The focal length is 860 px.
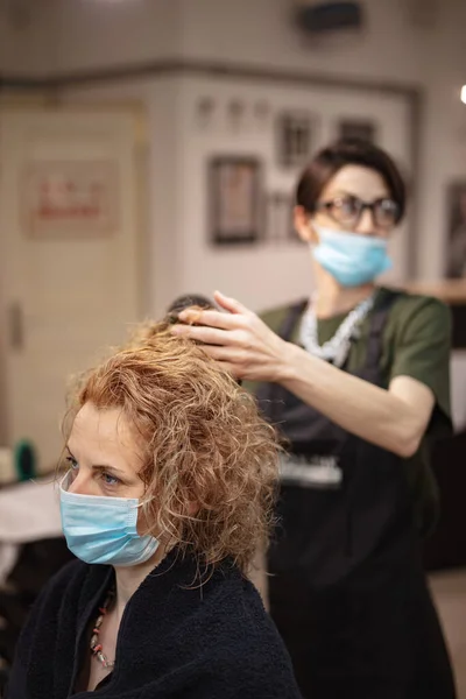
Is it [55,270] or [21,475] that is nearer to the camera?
[21,475]

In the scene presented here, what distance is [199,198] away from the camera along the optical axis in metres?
4.50

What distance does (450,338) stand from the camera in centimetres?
171

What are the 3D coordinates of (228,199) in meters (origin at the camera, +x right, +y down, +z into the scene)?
(-0.02, -0.80, 4.64)

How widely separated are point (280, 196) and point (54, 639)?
3.87m

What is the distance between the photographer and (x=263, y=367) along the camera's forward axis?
4.59 feet

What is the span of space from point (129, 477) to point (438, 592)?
114 inches

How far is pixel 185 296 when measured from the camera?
1489 millimetres

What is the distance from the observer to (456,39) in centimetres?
569

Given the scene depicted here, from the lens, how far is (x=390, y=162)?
5.94 ft

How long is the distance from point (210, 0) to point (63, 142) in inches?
41.5

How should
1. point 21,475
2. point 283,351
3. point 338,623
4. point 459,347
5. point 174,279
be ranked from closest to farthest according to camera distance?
point 283,351 → point 338,623 → point 21,475 → point 459,347 → point 174,279

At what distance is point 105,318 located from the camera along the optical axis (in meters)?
4.73

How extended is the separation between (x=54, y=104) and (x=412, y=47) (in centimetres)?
231

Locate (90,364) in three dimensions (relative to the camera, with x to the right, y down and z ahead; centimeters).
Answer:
(-23, 2, 142)

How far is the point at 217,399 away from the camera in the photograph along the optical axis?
122 cm

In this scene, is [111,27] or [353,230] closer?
[353,230]

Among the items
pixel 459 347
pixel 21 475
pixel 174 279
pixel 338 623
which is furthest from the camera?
pixel 174 279

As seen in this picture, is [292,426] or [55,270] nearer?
[292,426]

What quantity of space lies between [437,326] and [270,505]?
58 cm

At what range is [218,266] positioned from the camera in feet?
15.2

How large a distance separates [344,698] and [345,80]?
412cm

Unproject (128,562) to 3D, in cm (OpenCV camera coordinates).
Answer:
(-15, 30, 120)
